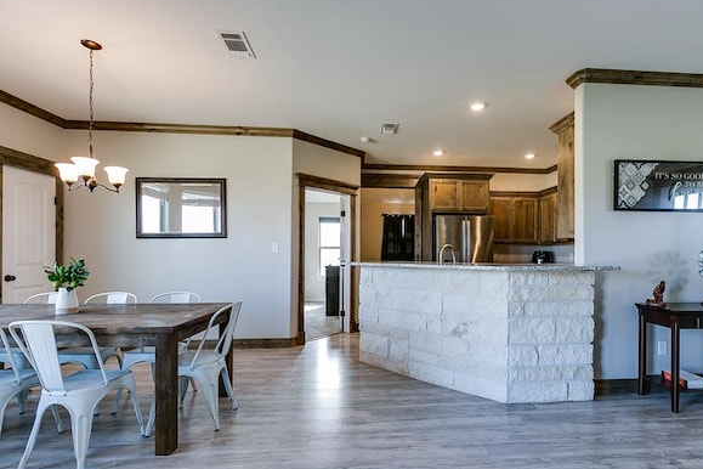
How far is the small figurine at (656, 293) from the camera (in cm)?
316.8
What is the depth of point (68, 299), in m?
2.809
